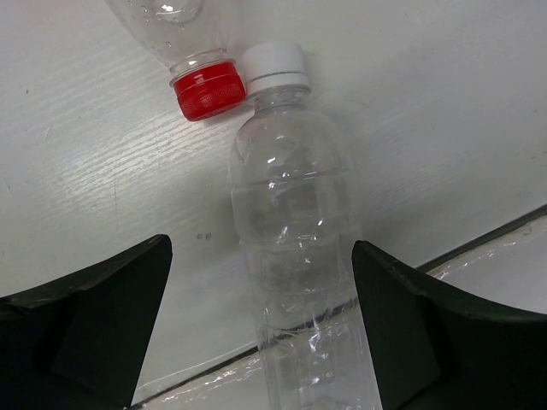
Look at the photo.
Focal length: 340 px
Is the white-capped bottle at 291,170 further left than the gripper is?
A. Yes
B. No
B.
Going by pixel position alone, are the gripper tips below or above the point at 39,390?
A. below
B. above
B.
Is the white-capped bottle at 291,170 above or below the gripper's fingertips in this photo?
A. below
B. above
B.
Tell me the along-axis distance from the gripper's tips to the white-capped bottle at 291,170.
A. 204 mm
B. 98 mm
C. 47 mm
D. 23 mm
C.
